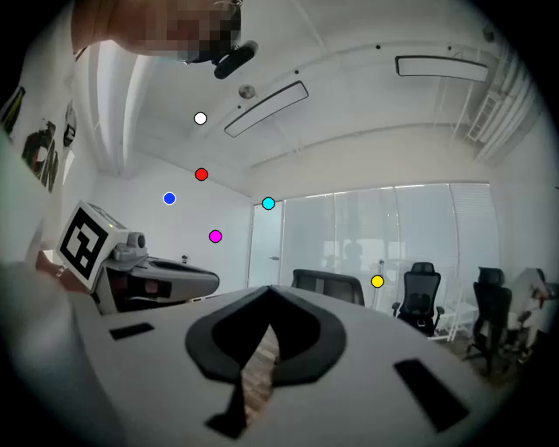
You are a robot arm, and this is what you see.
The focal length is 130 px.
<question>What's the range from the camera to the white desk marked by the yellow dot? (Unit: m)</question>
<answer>1.62 m</answer>
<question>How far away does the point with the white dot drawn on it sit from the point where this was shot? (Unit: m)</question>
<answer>1.81 m</answer>
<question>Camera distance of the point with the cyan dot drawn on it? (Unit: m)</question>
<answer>3.34 m</answer>
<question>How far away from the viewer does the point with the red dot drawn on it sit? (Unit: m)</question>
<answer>2.54 m</answer>
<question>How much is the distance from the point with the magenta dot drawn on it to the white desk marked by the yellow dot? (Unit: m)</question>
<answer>3.12 m</answer>
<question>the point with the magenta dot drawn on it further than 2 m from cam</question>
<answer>Yes</answer>
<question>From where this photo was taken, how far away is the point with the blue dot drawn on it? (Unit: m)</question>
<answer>2.01 m</answer>
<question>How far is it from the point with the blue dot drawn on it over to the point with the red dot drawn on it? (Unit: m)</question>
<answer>0.87 m</answer>
